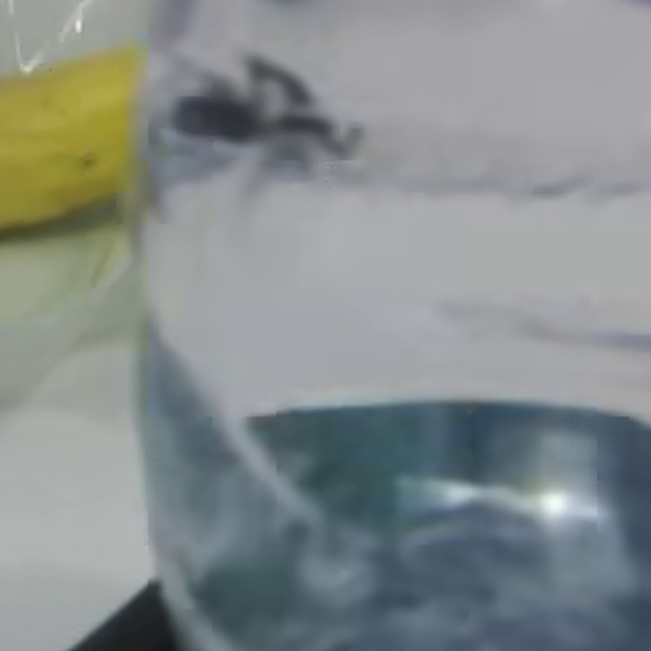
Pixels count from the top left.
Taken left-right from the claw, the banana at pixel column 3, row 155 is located 12.5 cm to the left.
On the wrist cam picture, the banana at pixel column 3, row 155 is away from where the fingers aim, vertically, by 2.8 cm up.
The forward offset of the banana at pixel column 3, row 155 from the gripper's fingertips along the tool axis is 16.0 cm.
